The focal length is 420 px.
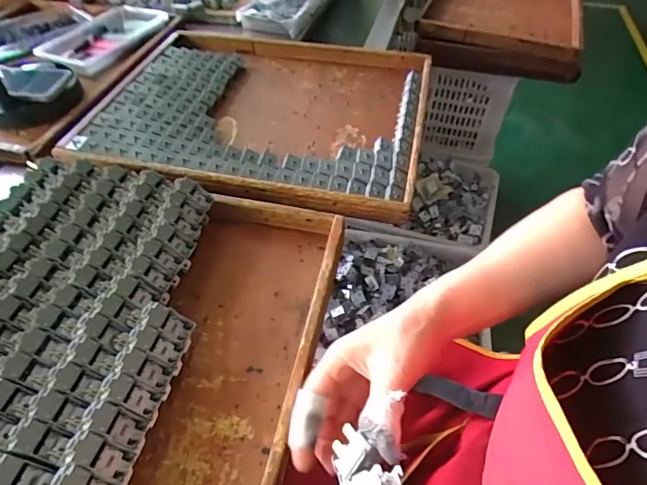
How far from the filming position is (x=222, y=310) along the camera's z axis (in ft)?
1.499

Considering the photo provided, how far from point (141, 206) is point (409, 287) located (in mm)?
681

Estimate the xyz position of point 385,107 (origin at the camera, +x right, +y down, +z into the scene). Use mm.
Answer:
(105, -228, 710)

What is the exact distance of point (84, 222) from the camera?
0.458 metres

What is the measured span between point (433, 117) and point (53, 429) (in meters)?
1.269

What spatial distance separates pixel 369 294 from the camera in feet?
3.307

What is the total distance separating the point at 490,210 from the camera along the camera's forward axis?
119.5cm

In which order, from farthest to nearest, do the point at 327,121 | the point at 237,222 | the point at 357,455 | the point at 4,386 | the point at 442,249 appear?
the point at 442,249, the point at 327,121, the point at 237,222, the point at 4,386, the point at 357,455

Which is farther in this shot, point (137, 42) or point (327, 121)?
point (137, 42)

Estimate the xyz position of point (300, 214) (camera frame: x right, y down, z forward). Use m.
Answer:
(-0.028, -0.034, 0.511)

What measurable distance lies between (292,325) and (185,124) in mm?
366

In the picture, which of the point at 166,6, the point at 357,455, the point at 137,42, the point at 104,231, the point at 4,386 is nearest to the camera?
the point at 357,455

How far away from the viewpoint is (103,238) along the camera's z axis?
1.446 ft

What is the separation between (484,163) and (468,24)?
1.450ft

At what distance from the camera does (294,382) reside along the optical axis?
0.369 metres

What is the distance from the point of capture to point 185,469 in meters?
0.359

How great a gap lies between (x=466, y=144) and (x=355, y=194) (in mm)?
1001

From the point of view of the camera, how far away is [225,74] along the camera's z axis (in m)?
0.734

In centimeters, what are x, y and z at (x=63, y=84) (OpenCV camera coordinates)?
(-42.5, -25.9, 68.7)

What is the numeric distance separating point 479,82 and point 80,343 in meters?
1.342

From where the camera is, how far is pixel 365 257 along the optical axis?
107.7cm

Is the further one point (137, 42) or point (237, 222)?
point (137, 42)

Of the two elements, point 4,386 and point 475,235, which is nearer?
point 4,386
